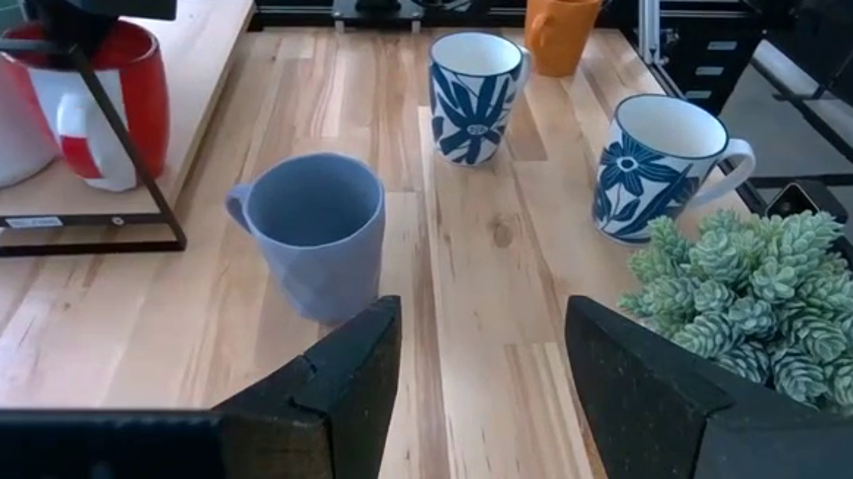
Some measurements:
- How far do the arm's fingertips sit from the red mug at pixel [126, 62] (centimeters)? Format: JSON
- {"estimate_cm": 33.5}
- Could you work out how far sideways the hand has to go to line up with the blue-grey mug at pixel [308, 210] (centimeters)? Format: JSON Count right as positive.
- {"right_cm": -11.5}
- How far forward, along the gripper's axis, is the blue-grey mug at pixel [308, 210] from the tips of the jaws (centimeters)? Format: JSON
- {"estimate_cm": 24.3}
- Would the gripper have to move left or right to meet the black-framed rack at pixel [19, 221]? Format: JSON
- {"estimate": "left"}
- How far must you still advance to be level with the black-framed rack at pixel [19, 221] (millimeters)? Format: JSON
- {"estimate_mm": 237}
